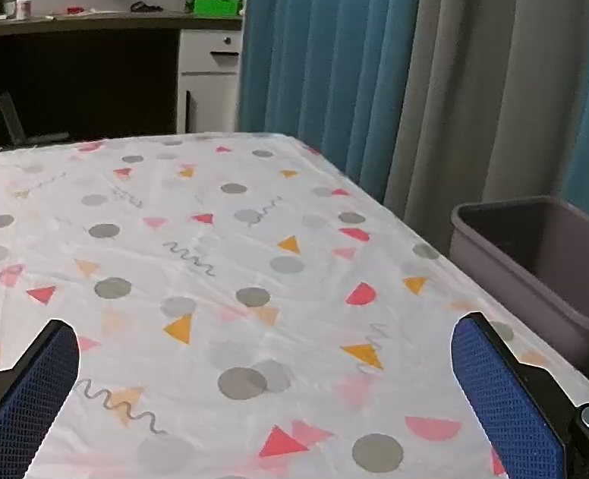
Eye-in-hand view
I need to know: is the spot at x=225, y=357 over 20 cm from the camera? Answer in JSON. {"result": true}
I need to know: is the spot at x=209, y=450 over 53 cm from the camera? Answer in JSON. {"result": false}
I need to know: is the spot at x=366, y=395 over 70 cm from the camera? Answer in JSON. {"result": false}
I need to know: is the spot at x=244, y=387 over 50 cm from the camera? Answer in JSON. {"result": false}
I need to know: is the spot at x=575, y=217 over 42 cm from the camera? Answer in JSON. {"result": true}
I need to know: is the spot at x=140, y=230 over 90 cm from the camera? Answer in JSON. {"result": false}
